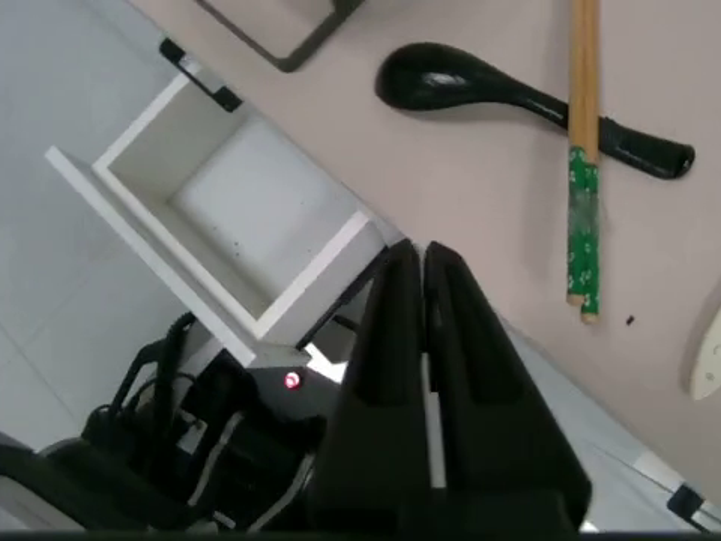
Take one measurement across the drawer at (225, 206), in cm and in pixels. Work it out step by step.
Real size ~ 34.1 cm
Edge pixels: (137, 119), (328, 309)
Size in pixels = sqrt((328 - 137)**2 + (309 - 119)**2) = 269 px
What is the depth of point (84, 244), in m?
1.185
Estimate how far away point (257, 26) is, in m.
0.291
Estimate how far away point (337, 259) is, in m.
0.560
